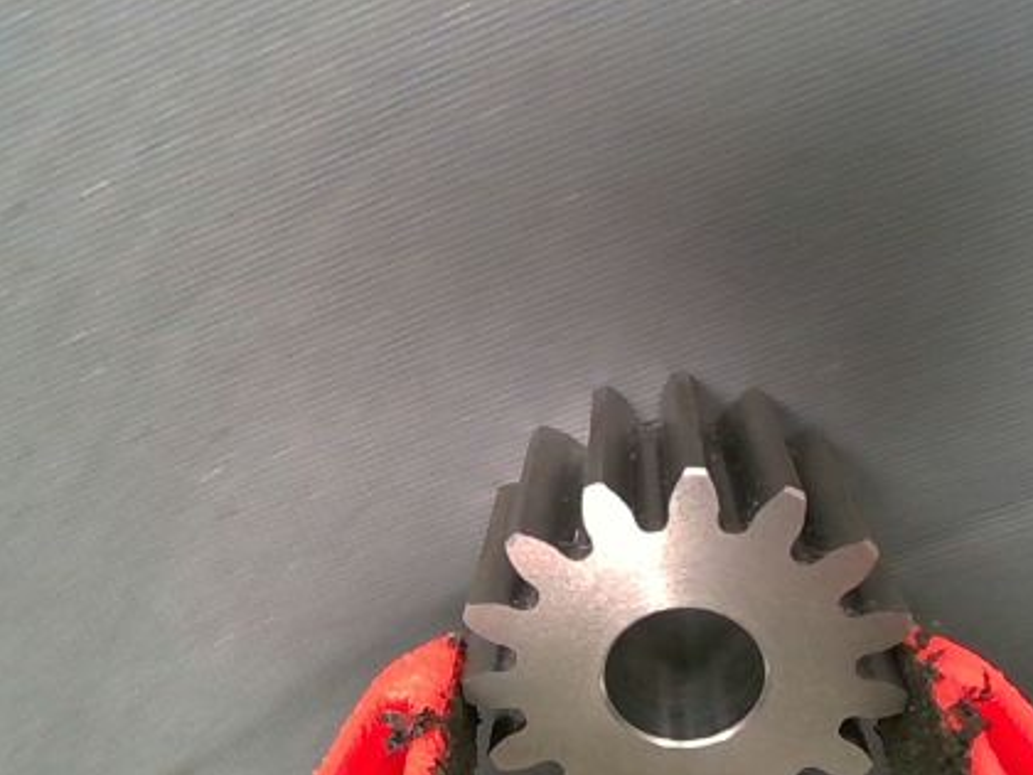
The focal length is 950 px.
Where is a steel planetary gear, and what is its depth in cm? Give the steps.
Position in the image: (744, 680)
Edge pixels: (471, 604), (908, 617)
Span in the image = sqrt((908 - 471)**2 + (617 - 604)**2) = 437 px
Actual span ~ 3.7 cm
Depth = focal length * actual span / span in the image = 950 * 3.7 / 437 = 8.0 cm
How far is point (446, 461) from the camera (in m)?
0.104
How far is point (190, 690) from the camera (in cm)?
11.7
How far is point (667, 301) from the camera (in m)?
0.097
